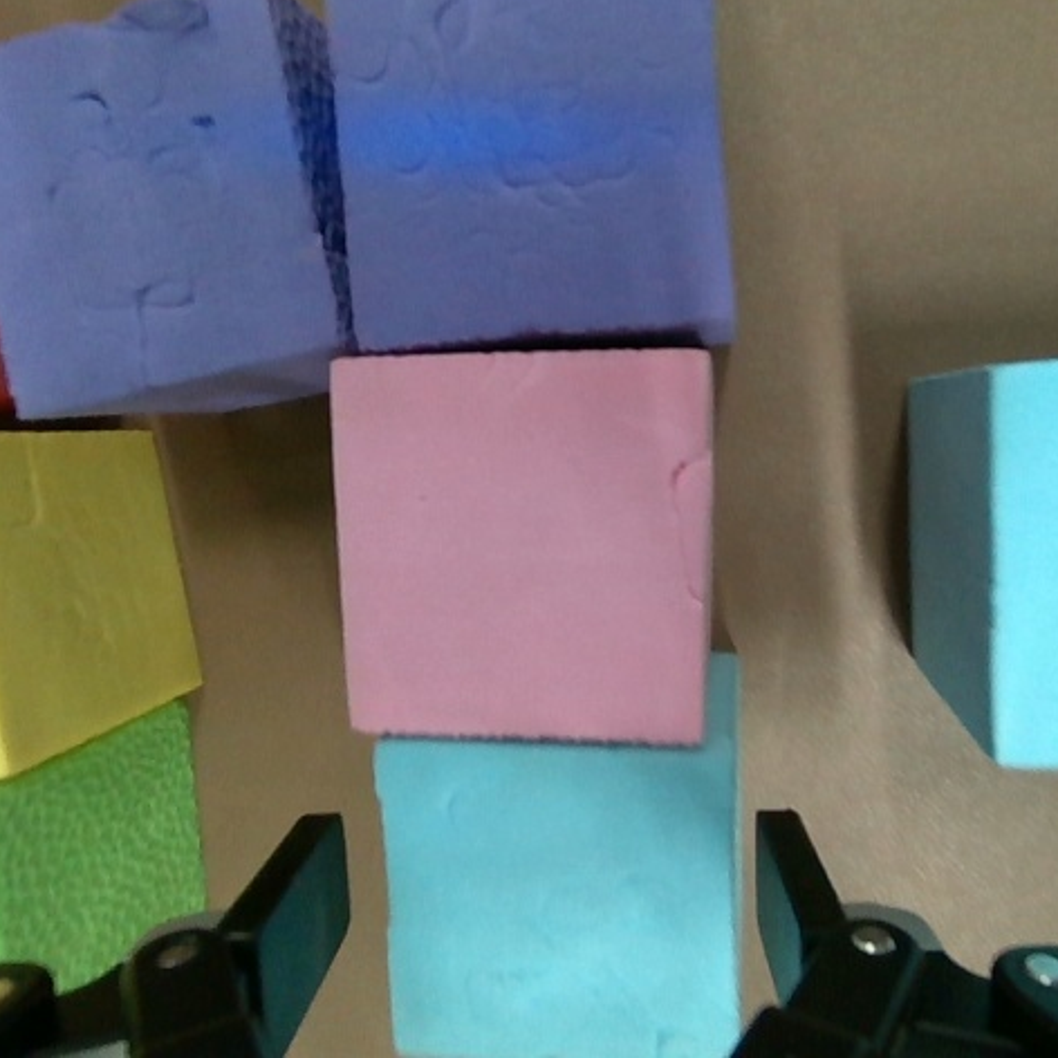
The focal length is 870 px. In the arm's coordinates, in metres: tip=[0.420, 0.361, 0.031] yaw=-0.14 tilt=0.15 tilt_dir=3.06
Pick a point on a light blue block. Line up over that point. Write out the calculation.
Light blue block: pixel (559, 888)
Spot straight below the gripper: (550, 839)
Gap right in the picture ≈ 0.006 m
Gap up in the picture ≈ 0.003 m
Picture right, in the arm's axes = (cos(yaw), sin(yaw)) = (cos(-0.14), sin(-0.14)) = (0.990, -0.140)
Picture up, in the arm's axes = (-sin(yaw), cos(yaw)) = (0.140, 0.990)
Move = gap right × picture right + gap up × picture up = 0.006 × (0.990, -0.140) + 0.003 × (0.140, 0.990) = (0.006, 0.002) m
Goal = tip + move = (0.420, 0.361) + (0.006, 0.002) = (0.426, 0.363) m
Length of the move = √(0.006² + 0.002²) = 0.006 m
Lined up already (within 0.02 m)? 0.006 < 0.02, so yes
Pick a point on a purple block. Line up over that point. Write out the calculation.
Purple block: pixel (527, 151)
Spot straight below the gripper: (550, 839)
Gap right in the picture ≈ 0.002 m
Gap up in the picture ≈ 0.119 m
Picture right, in the arm's axes = (cos(yaw), sin(yaw)) = (cos(-0.14), sin(-0.14)) = (0.990, -0.140)
Picture up, in the arm's axes = (-sin(yaw), cos(yaw)) = (0.140, 0.990)
Move = gap right × picture right + gap up × picture up = 0.002 × (0.990, -0.140) + 0.119 × (0.140, 0.990) = (0.019, 0.118) m
Goal = tip + move = (0.420, 0.361) + (0.019, 0.118) = (0.439, 0.479) m
Length of the move = √(0.019² + 0.118²) = 0.120 m
Lined up already (within 0.02 m)? 0.120 ≥ 0.02, so no
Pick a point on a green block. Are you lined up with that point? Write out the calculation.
Green block: pixel (34, 888)
Spot straight below the gripper: (550, 839)
Gap right in the picture ≈ -0.102 m
Gap up in the picture ≈ -0.012 m
Picture right, in the arm's axes = (cos(yaw), sin(yaw)) = (cos(-0.14), sin(-0.14)) = (0.990, -0.140)
Picture up, in the arm's axes = (-sin(yaw), cos(yaw)) = (0.140, 0.990)
Move = gap right × picture right + gap up × picture up = -0.102 × (0.990, -0.140) + (-0.012) × (0.140, 0.990) = (-0.103, 0.002) m
Goal = tip + move = (0.420, 0.361) + (-0.103, 0.002) = (0.317, 0.363) m
Length of the move = √((-0.103)² + 0.002²) = 0.103 m
Lined up (within 0.02 m)? 0.103 ≥ 0.02, so no
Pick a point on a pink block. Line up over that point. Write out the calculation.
Pink block: pixel (523, 543)
Spot straight below the gripper: (550, 839)
Gap right in the picture ≈ 0.001 m
Gap up in the picture ≈ 0.060 m
Picture right, in the arm's axes = (cos(yaw), sin(yaw)) = (cos(-0.14), sin(-0.14)) = (0.990, -0.140)
Picture up, in the arm's axes = (-sin(yaw), cos(yaw)) = (0.140, 0.990)
Move = gap right × picture right + gap up × picture up = 0.001 × (0.990, -0.140) + 0.060 × (0.140, 0.990) = (0.009, 0.059) m
Goal = tip + move = (0.420, 0.361) + (0.009, 0.059) = (0.429, 0.420) m
Length of the move = √(0.009² + 0.059²) = 0.060 m
Lined up already (within 0.02 m)? 0.060 ≥ 0.02, so no
